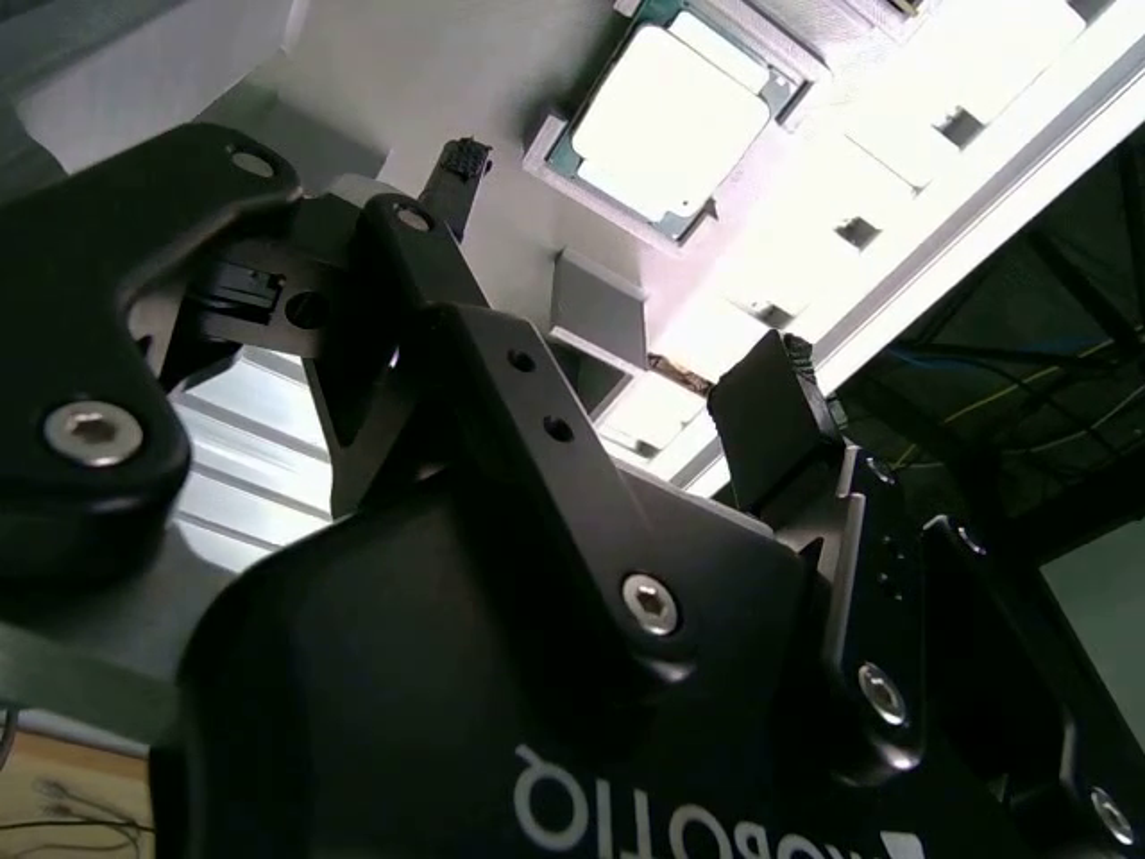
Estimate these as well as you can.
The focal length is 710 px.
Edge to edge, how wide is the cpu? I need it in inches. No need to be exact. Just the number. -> 2
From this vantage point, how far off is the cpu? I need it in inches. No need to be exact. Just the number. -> 8
